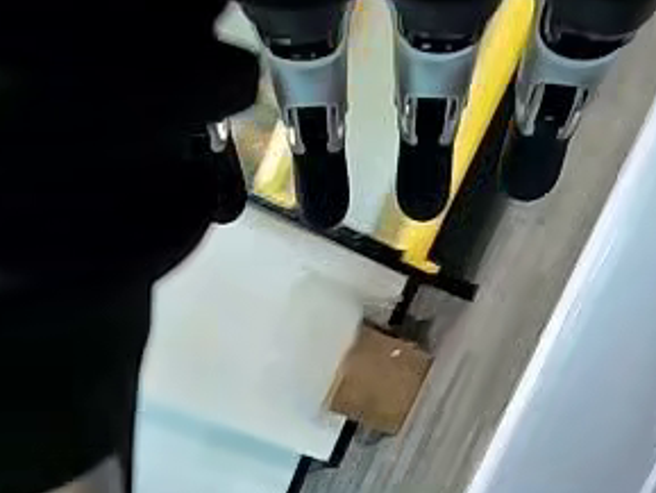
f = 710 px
the spot at pixel (439, 96) observed depth: 6 inches
the spot at pixel (400, 26) camera depth: 5 inches
distance camera to the spot at pixel (101, 457): 3 inches
camera depth of the spot at pixel (418, 141): 7 inches
